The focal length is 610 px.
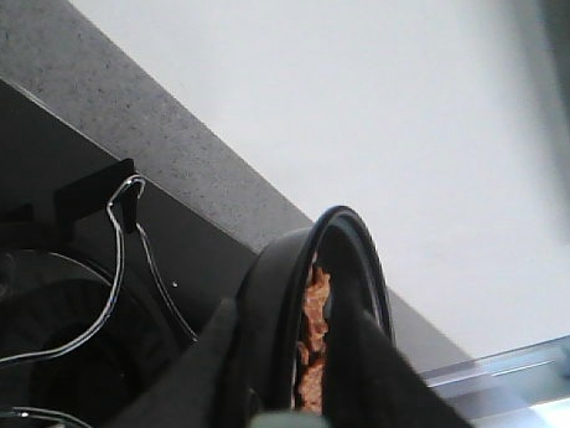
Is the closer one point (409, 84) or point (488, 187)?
point (409, 84)

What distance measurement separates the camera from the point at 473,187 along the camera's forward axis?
646mm

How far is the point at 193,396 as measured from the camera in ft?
0.278

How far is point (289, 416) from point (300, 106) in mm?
428

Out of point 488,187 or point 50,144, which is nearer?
point 50,144

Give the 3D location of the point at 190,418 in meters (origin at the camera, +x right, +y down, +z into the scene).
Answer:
(-0.012, 0.026, 0.078)

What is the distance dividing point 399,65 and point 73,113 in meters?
0.247

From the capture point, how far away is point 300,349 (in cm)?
15.6

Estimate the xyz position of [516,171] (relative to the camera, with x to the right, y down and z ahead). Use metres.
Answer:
(0.240, -0.044, 0.626)

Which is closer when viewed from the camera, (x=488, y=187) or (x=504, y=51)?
(x=504, y=51)

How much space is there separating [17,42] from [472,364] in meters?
1.060

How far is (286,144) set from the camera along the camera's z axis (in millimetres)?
555

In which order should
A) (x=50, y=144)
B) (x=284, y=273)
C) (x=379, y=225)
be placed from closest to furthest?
1. (x=284, y=273)
2. (x=50, y=144)
3. (x=379, y=225)

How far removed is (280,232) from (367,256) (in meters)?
0.392

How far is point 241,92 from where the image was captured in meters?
0.491

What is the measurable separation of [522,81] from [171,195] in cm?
30.2

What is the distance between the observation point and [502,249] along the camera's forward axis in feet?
2.579

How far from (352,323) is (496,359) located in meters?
1.191

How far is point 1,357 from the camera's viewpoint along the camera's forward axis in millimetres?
235

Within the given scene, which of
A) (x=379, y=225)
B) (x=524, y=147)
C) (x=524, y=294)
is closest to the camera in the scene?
(x=524, y=147)

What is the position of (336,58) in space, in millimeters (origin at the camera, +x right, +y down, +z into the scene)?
(39, -119, 465)

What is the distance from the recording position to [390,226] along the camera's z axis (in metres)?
0.708

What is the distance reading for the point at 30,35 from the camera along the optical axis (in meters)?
0.368
